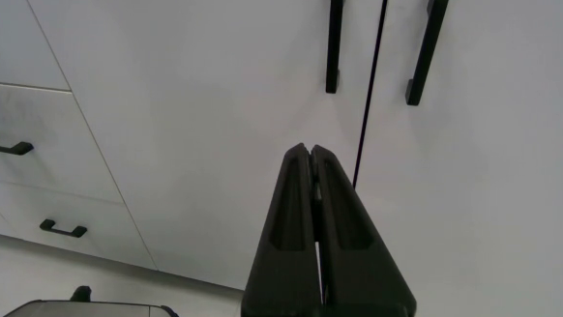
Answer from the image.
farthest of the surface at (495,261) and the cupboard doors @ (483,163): the surface at (495,261)
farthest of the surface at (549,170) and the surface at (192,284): the surface at (192,284)
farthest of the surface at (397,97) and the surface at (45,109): the surface at (45,109)
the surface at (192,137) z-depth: 43.3 centimeters
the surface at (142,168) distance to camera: 49.7 centimeters
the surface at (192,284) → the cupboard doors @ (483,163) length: 64.8 centimeters
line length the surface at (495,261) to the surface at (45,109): 69.2 centimeters
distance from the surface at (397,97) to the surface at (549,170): 19.1 centimeters
